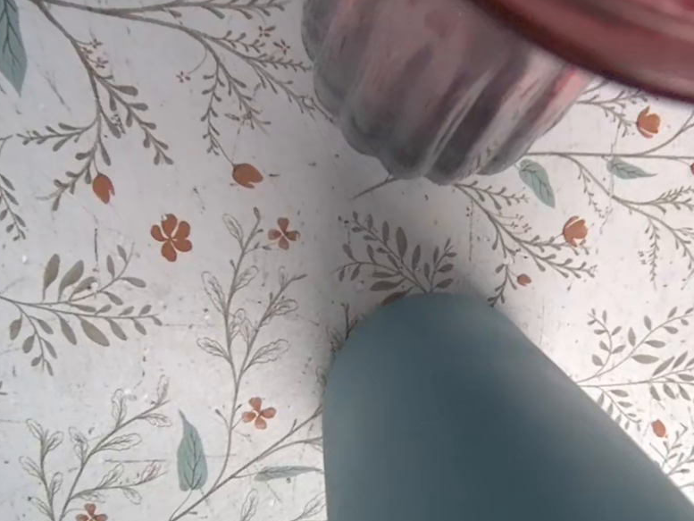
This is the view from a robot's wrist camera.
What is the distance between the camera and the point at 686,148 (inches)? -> 10.2 in
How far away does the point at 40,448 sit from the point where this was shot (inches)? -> 10.6 in
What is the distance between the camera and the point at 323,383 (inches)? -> 10.5 in
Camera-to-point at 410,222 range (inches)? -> 10.3 in
